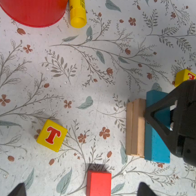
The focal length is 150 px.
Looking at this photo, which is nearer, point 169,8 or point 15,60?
point 15,60

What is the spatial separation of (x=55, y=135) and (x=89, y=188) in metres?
0.078

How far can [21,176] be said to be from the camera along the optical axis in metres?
0.173

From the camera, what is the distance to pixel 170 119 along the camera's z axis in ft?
0.710

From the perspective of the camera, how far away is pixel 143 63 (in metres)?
0.286

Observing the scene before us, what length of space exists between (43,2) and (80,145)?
0.590 feet

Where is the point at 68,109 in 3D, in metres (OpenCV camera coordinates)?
(-0.043, 0.016, 0.215)

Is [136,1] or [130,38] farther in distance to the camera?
[136,1]

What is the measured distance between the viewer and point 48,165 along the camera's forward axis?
0.618 ft

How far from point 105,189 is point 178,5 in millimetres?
375

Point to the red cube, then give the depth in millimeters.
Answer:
[98,185], 193 millimeters

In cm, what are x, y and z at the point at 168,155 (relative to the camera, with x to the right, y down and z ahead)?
(9.1, 7.2, 20.9)

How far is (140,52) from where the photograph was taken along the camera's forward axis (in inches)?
11.36

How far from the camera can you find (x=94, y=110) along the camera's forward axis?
230mm

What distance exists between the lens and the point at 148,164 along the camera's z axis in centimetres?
24.4

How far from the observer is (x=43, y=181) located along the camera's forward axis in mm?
182

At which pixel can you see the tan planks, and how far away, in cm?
(135,126), 22.3 cm

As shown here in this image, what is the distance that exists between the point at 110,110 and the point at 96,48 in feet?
0.320

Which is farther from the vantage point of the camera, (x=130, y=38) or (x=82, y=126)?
(x=130, y=38)
